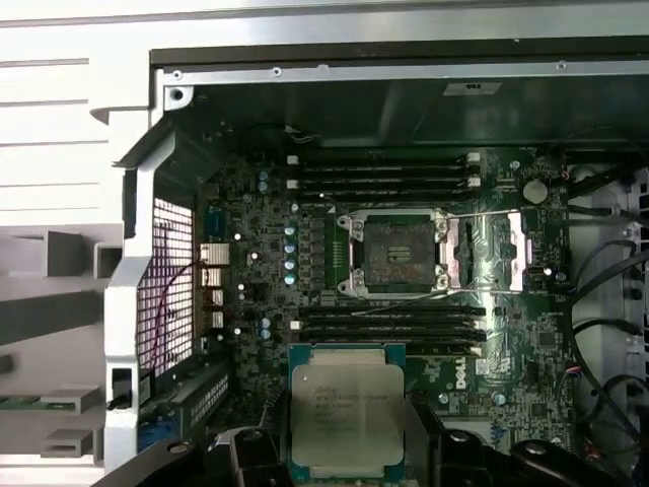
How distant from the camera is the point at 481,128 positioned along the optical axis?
298mm

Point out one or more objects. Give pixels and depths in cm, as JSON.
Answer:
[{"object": "cpu", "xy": [348, 412], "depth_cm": 15.1}, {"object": "open socket", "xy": [392, 256], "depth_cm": 33.8}]

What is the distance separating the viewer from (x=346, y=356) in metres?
0.155

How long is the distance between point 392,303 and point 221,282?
0.464 ft

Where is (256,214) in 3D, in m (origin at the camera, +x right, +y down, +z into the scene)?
(-0.058, -0.030, 0.347)

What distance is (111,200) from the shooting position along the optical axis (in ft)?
0.698

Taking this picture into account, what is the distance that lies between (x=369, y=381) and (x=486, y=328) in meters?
0.220

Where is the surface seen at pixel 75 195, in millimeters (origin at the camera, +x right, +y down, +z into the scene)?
(-232, -50, 373)

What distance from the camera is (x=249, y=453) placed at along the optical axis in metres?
0.099

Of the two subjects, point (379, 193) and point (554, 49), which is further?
point (379, 193)

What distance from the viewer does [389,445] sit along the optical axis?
0.151m

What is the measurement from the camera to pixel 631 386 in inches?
13.50

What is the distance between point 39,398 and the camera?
13.87 inches

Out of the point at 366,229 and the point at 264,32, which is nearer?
the point at 366,229

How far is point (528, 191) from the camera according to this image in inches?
13.10

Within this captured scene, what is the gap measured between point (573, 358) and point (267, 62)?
328mm

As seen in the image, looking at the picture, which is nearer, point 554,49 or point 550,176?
point 554,49
